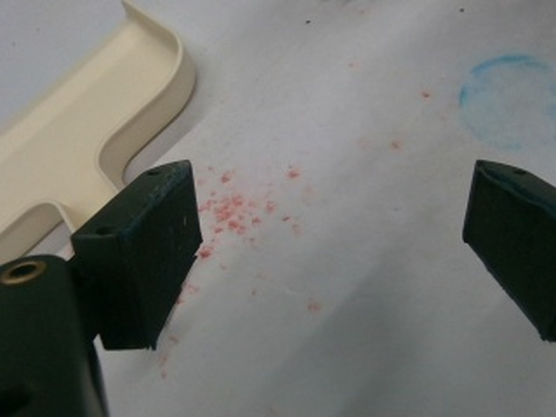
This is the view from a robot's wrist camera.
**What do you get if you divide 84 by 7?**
84 divided by 7 is 12.

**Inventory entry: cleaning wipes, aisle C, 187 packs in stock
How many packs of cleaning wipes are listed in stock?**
187 packs

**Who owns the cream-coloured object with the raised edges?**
I can't tell from the photo.

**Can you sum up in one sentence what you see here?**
A pale surface is scattered with small reddish crumbs, with a cream-coloured object with raised edges at the upper left and dark gripper jaws at either side.

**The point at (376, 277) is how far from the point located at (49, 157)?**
19.3 cm

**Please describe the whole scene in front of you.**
I'm looking at a whitish surface with a cluster of reddish bits near the middle and a few more scattered around. A cream object with curved, raised edges lies at the upper left, and a faint blue ring marks the surface at the upper right. My dark gripper jaws show at the left and right.

